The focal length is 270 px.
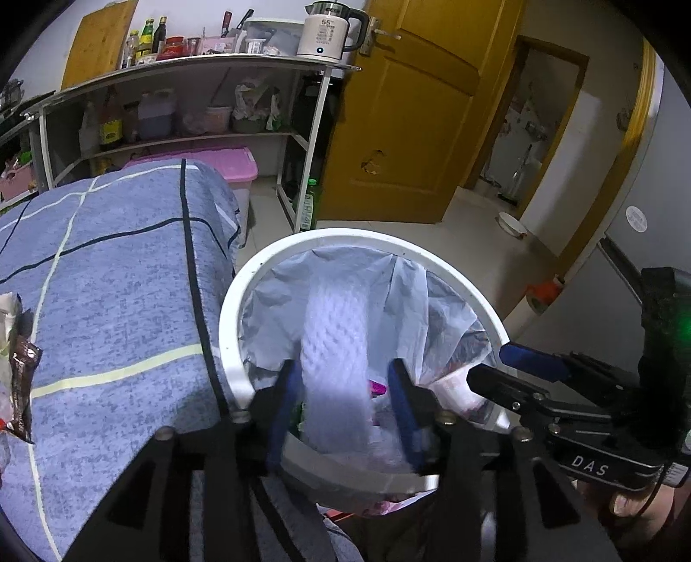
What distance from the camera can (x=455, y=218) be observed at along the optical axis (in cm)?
160.9

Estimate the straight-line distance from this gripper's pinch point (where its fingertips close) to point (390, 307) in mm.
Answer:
168

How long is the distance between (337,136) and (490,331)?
90.8cm

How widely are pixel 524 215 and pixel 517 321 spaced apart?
63.47 inches

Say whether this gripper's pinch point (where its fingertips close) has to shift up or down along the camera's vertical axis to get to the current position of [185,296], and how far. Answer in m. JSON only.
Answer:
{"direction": "up", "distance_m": 0.034}

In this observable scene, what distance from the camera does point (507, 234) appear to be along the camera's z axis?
1.738 metres

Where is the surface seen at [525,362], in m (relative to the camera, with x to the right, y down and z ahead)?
(0.141, 0.051, 0.164)

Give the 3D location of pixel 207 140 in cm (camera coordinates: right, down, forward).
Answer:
(-53.5, -61.9, 82.6)

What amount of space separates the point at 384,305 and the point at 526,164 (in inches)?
131.29

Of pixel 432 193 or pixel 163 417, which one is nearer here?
pixel 163 417

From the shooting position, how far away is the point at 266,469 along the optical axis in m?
0.066

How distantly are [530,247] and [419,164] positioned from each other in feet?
4.383

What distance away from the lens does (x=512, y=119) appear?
184.1cm

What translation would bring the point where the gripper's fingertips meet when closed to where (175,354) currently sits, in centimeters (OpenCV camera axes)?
(-9.8, -0.1, 0.2)

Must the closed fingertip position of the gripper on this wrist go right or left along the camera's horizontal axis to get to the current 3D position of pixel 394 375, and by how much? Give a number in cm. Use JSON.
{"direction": "right", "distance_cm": 2.3}

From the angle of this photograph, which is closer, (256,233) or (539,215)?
(256,233)

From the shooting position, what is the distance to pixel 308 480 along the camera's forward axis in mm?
104

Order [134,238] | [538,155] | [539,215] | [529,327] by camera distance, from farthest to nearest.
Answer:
[538,155] → [539,215] → [529,327] → [134,238]

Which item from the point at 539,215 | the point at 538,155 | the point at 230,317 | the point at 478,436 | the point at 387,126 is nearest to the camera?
the point at 478,436

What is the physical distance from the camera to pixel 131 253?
0.172m

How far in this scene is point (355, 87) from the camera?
73.3 cm

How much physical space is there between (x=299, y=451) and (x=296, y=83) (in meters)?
1.191

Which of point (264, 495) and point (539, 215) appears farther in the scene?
point (539, 215)

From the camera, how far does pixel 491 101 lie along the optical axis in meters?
0.933

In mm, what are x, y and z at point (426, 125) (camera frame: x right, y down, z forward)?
(375, -754, 956)

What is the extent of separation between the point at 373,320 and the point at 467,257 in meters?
1.203

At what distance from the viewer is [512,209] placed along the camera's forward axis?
2334 millimetres
